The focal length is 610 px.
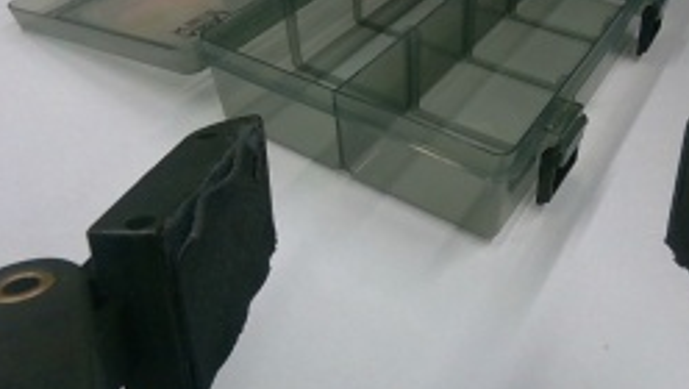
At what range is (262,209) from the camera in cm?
10.5

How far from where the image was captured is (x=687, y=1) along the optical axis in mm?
315

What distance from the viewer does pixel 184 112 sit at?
26.9 centimetres

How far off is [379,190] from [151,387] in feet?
0.495

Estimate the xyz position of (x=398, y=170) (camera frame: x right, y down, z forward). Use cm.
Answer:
(2.0, -0.8, 21.3)

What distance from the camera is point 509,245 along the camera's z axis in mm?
204

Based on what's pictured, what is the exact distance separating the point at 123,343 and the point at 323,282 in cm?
12.3

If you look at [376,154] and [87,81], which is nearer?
[376,154]

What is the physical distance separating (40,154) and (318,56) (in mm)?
123

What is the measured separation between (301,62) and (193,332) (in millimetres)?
220

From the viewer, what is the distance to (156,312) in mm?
79

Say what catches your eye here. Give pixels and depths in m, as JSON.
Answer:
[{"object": "box", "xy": [465, 68], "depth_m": 0.278}]

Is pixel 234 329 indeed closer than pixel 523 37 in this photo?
Yes

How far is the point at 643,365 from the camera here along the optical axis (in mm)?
168

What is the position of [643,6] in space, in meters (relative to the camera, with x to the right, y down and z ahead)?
(0.136, -0.086, 0.256)

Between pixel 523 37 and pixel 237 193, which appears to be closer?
pixel 237 193

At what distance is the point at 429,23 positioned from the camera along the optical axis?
24.6 cm

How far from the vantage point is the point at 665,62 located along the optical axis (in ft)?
0.899
